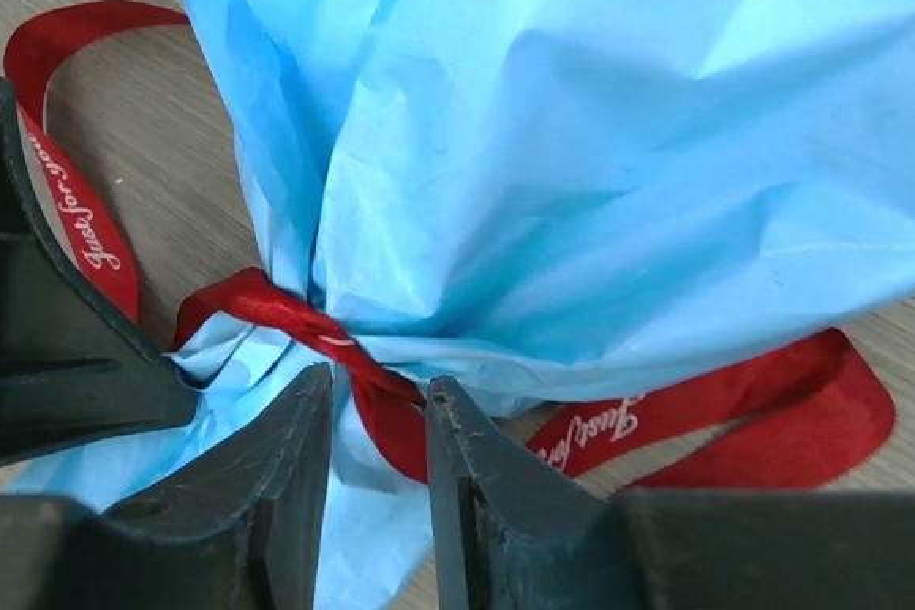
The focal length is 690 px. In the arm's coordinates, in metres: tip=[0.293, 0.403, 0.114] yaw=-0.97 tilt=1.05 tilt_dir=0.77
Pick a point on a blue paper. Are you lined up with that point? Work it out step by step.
Blue paper: at (625, 149)
Where the gripper would land if it went straight down: (413, 391)
Offset right in the picture ≈ 0.054 m
Offset up in the picture ≈ 0.048 m
Picture right, in the arm's axes = (cos(yaw), sin(yaw)) = (cos(-0.97), sin(-0.97)) = (0.565, -0.825)
Picture up, in the arm's axes = (-sin(yaw), cos(yaw)) = (0.825, 0.565)
Move = offset right * picture right + offset up * picture up = 0.054 * (0.565, -0.825) + 0.048 * (0.825, 0.565) = (0.070, -0.017) m
Target = tip + move = (0.293, 0.403) + (0.070, -0.017) = (0.363, 0.386) m
Distance to move = sqrt(0.070^2 + (-0.017)^2) = 0.072 m
Lined up (within 0.02 m)? 0.072 >= 0.02, so no
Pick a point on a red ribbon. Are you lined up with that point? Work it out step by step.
Red ribbon: at (802, 399)
Where the gripper would land if it went straight down: (413, 391)
Offset right in the picture ≈ 0.105 m
Offset up in the picture ≈ -0.001 m
Picture right, in the arm's axes = (cos(yaw), sin(yaw)) = (cos(-0.97), sin(-0.97)) = (0.565, -0.825)
Picture up, in the arm's axes = (-sin(yaw), cos(yaw)) = (0.825, 0.565)
Move = offset right * picture right + offset up * picture up = 0.105 * (0.565, -0.825) + (-0.001) * (0.825, 0.565) = (0.058, -0.087) m
Target = tip + move = (0.293, 0.403) + (0.058, -0.087) = (0.351, 0.316) m
Distance to move = sqrt(0.058^2 + (-0.087)^2) = 0.105 m
Lined up (within 0.02 m)? 0.105 >= 0.02, so no
